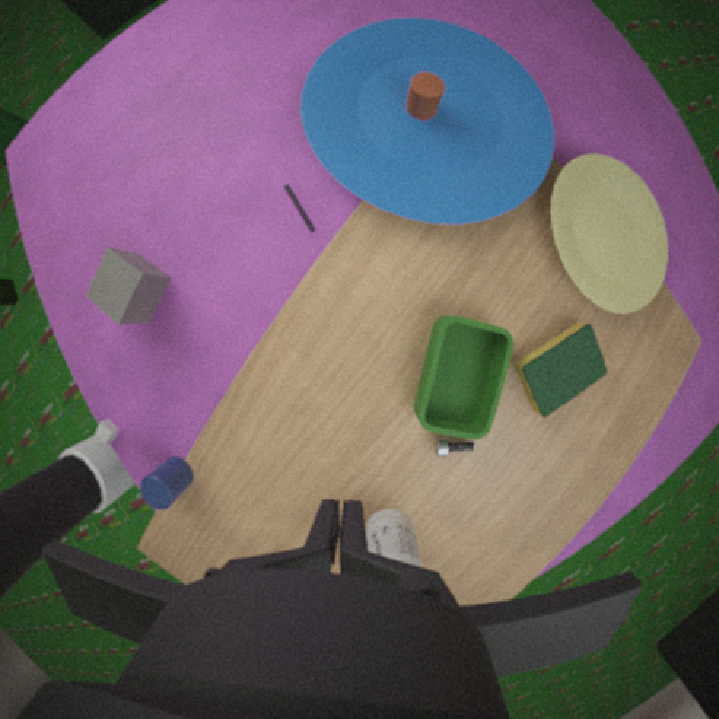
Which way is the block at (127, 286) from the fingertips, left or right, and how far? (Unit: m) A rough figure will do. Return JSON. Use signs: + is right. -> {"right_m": -0.21}
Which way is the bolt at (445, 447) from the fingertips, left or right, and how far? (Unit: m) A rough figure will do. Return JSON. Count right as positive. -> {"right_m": 0.08}
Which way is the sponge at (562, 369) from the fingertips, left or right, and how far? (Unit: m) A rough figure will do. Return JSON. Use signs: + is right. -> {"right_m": 0.19}
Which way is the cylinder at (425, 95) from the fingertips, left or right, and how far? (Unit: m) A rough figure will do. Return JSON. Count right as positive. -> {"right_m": 0.06}
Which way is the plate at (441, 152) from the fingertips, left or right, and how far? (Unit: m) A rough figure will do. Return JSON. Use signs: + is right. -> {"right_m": 0.08}
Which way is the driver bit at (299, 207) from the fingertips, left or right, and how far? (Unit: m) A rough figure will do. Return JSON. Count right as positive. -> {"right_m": -0.05}
